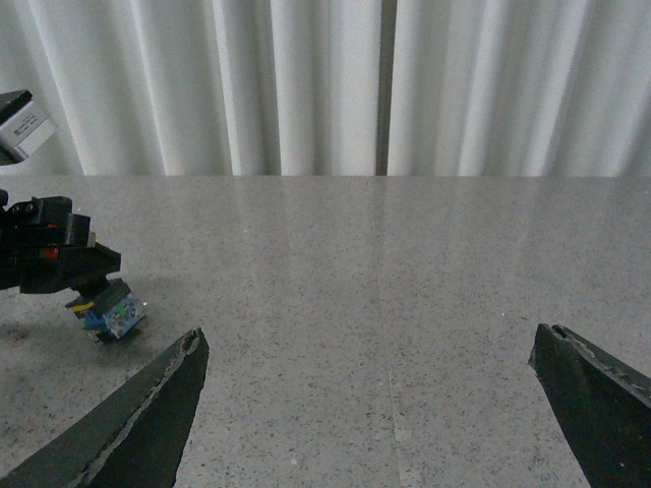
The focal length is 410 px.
- Point (591, 156) or point (180, 431): which one is farther away from the camera?
- point (591, 156)
- How much deeper does the white curtain seen at (306, 85) sit in the image than point (579, 217)?
- 10.5 centimeters
- Camera distance of point (577, 393)?
- 8.5 centimeters
- checking depth order, point (188, 400) or point (360, 427) nearer the camera?
- point (188, 400)
- From the viewpoint of this shot, is point (111, 378) under 20 centimeters away?
- no
